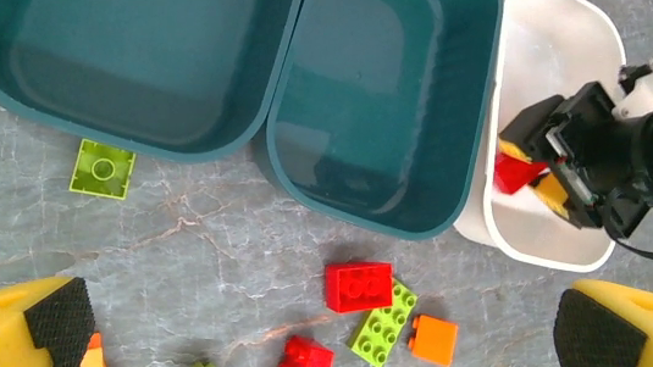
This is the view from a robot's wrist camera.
If you widened the canvas to add room next to the orange brick located at (433, 343) on the side away from the long red lego located at (305, 366), which edge would you extend, right or left?
right
After a left-right mirror of this image, would the orange brick located at (433, 343) sit in the right or left half?
left
